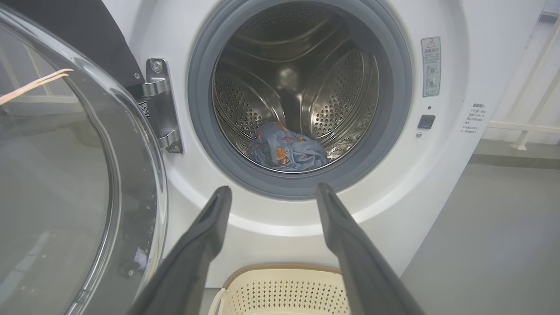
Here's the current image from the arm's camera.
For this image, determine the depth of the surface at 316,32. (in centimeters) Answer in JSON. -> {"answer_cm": 51.0}
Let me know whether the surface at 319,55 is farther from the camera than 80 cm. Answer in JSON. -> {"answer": false}
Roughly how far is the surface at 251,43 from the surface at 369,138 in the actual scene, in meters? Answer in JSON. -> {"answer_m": 0.371}
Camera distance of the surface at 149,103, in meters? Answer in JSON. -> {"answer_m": 0.258}
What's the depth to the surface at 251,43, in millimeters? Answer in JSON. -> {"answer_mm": 525}
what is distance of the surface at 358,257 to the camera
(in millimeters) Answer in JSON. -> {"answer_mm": 62}
